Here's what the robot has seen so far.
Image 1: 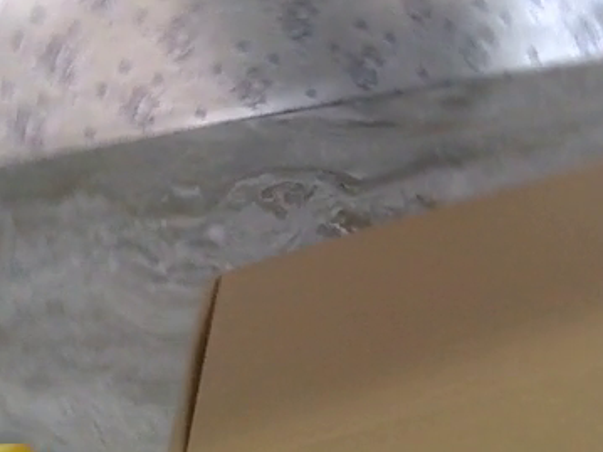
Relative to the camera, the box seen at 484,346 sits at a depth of 275 millimeters.
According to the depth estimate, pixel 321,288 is 363 millimeters from the camera.
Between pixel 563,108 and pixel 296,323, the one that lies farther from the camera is pixel 563,108.
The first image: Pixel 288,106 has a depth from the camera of 688 millimeters.
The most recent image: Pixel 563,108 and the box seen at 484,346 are 423 millimeters apart.
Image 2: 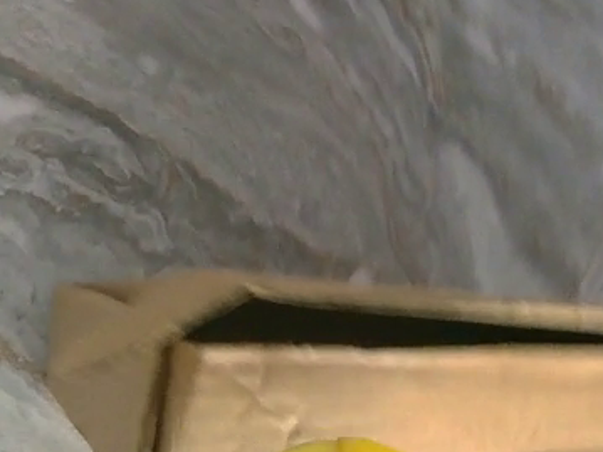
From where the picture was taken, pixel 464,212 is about 464 millimeters away.
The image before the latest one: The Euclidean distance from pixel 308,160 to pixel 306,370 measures 344 millimeters.
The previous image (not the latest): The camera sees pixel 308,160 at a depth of 622 millimeters.
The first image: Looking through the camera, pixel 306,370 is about 302 millimeters away.
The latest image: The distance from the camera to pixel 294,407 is 189 millimeters.
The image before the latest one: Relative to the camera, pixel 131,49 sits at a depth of 632 millimeters.
